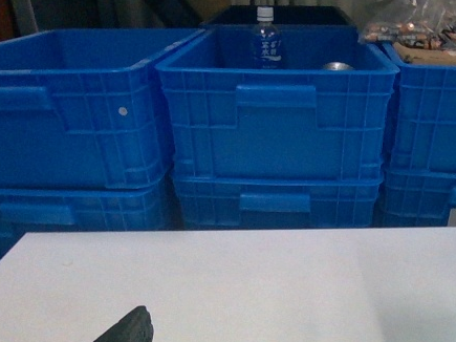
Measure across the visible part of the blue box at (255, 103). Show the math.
Real size ≈ 29.0 cm
Endpoints: (169, 103), (387, 103)
Apparent size = 387 − 169 = 218 px
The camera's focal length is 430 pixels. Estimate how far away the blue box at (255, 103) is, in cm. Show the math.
Depth = focal length × real size / apparent size = 430 × 29.0 / 218 = 57.2 cm
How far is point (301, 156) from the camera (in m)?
0.599
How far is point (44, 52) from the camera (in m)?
0.790
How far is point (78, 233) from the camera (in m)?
0.581
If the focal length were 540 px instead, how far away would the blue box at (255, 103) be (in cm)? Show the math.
Depth = focal length × real size / apparent size = 540 × 29.0 / 218 = 71.8 cm
